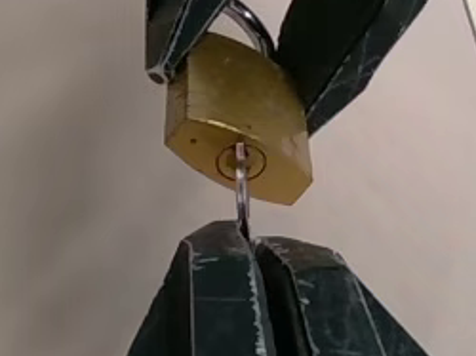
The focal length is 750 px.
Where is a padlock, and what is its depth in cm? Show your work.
Position in the image: (229, 94)
Edges: (170, 83), (309, 153)
Apparent size = sqrt((309 - 170)**2 + (153 - 83)**2) = 156 px
True size ~ 2.7 cm
Distance from the camera = focal length * true size / apparent size = 750 * 2.7 / 156 = 13.0 cm
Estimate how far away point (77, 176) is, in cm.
17.5
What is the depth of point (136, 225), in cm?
17.9
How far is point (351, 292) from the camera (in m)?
0.076
